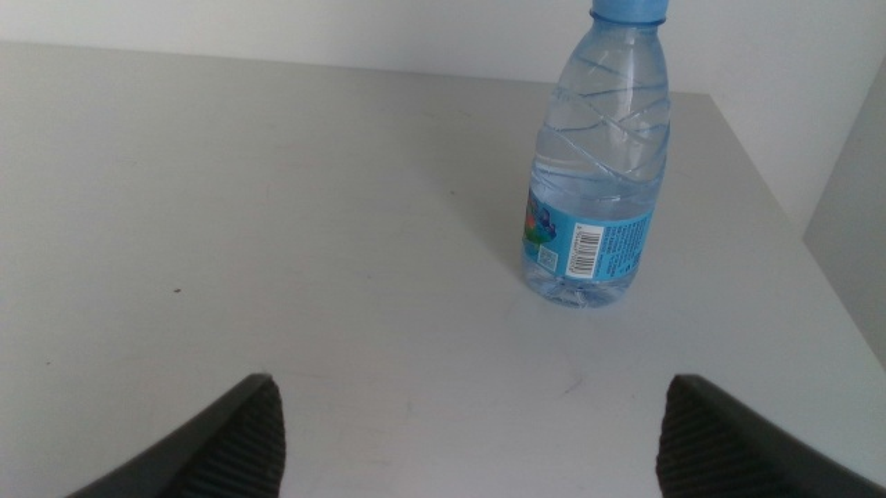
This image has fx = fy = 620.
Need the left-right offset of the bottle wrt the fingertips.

6.5 cm right

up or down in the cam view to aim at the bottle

Up

